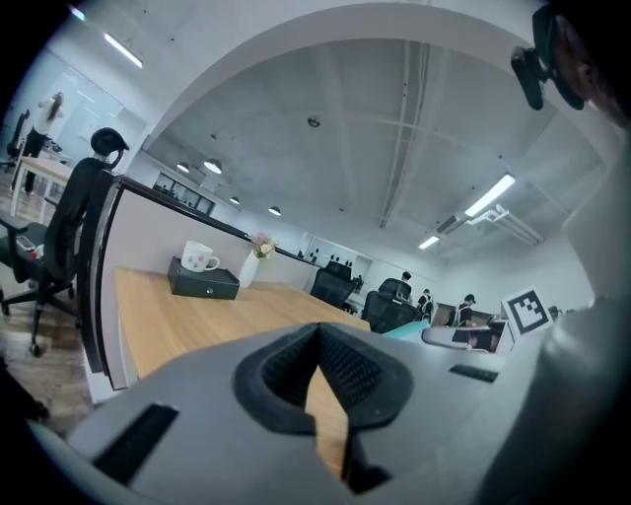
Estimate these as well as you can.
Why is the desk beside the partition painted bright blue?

The desk isn't blue; it has a light wood-coloured top.

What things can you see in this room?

Desk, dark box, mugs, flower vase, office chairs, partition, ceiling lights, people, gripper

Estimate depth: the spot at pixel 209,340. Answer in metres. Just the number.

0.27

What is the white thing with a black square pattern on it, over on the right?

It looks like a printed visual marker, similar to a QR code.

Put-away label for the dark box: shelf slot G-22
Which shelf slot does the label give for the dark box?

Slot G-22

